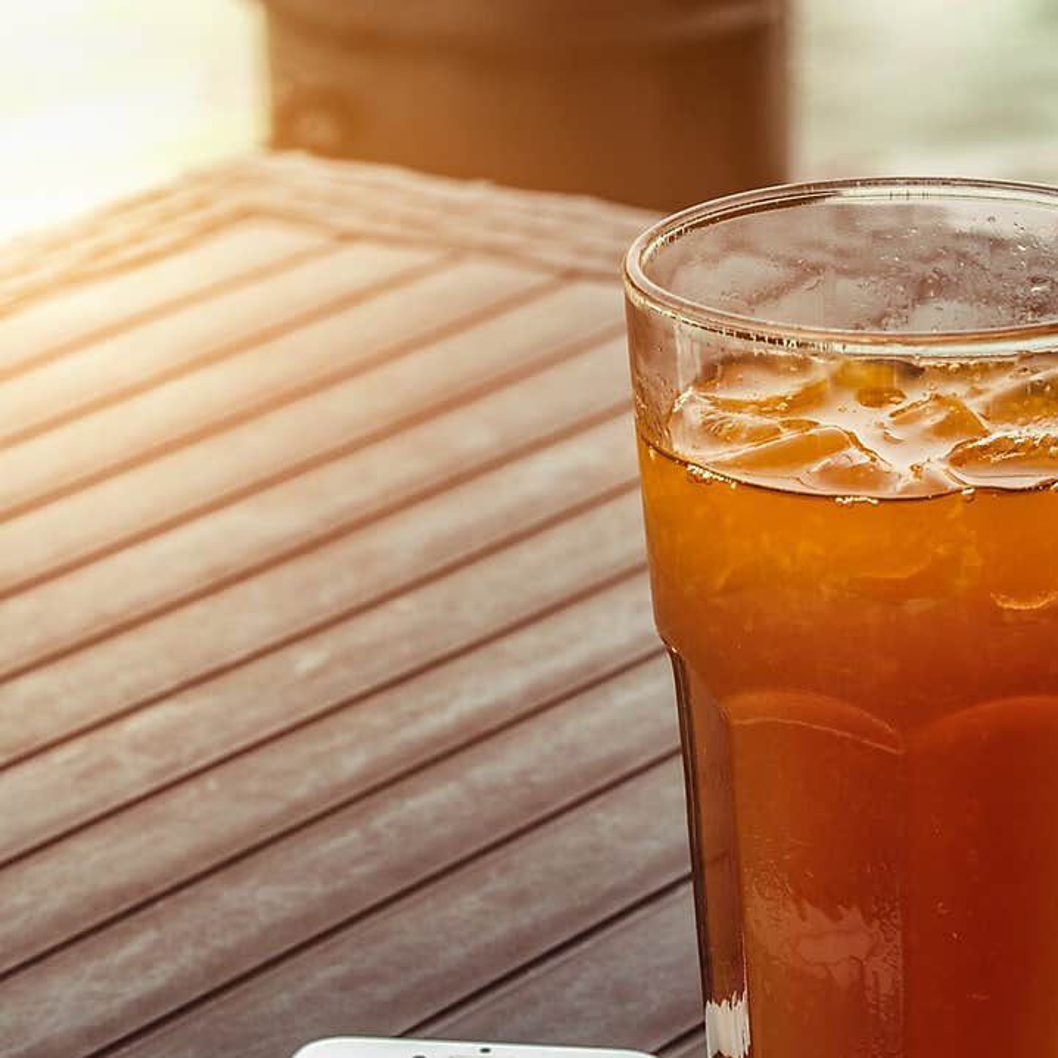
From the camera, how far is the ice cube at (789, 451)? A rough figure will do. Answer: 53 cm
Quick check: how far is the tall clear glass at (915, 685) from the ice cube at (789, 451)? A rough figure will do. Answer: 4 cm
